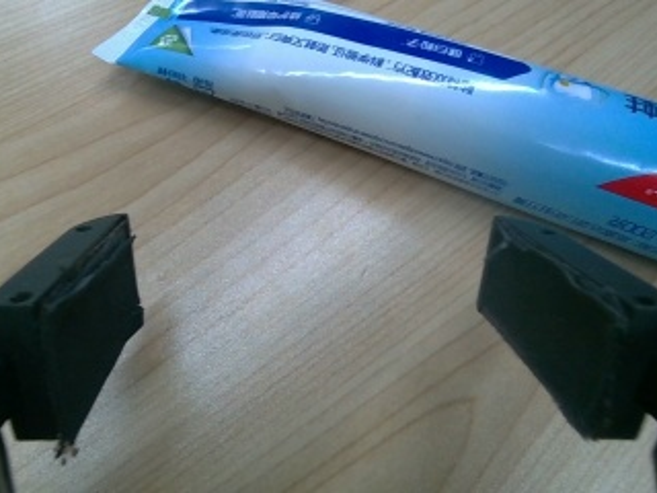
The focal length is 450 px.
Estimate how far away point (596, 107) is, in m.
0.111
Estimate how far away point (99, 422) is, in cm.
10.6
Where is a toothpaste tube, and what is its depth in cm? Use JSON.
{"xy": [588, 155], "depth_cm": 11.1}
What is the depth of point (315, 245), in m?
0.129
